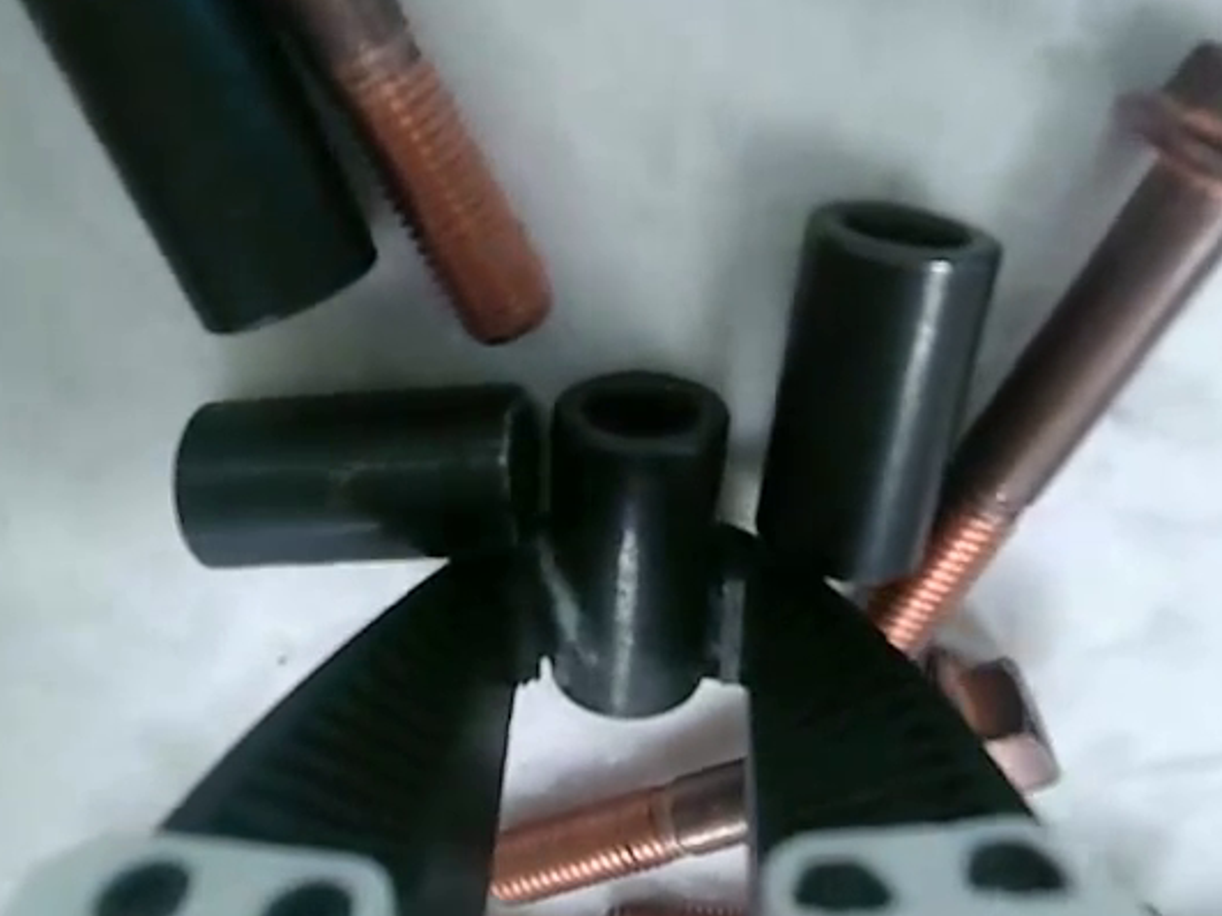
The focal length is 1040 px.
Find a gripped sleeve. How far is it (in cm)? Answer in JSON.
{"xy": [636, 518], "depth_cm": 10.9}
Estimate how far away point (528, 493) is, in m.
0.113
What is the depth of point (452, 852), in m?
0.091
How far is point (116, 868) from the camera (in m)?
0.077
